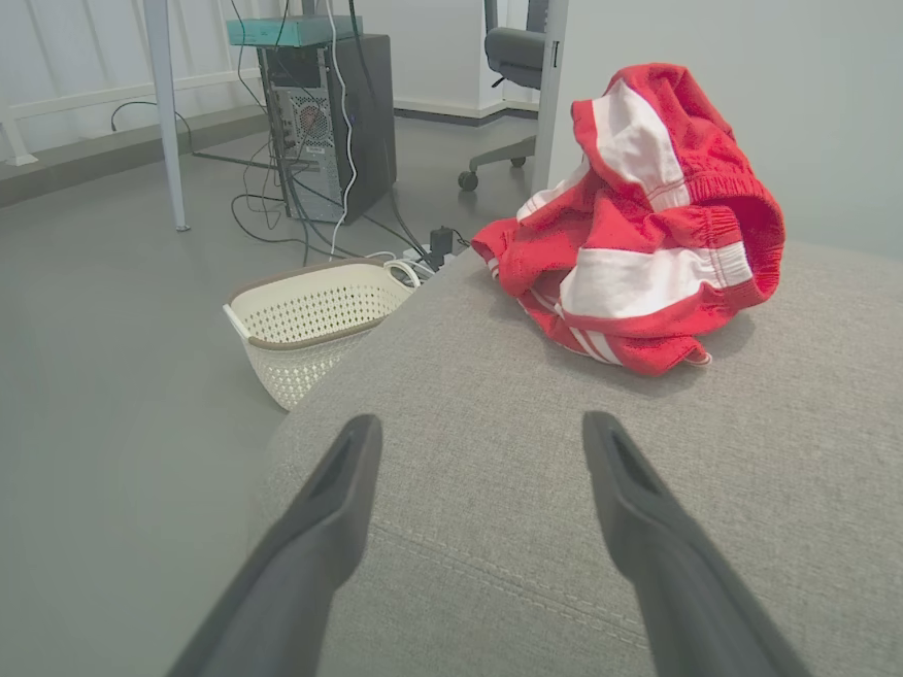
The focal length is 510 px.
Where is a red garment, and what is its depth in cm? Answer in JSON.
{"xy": [635, 254], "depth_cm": 26.0}
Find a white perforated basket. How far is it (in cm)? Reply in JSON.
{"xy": [305, 313], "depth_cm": 92.0}
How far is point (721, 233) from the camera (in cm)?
26.8
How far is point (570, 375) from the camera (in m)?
0.298
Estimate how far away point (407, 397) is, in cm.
29.5
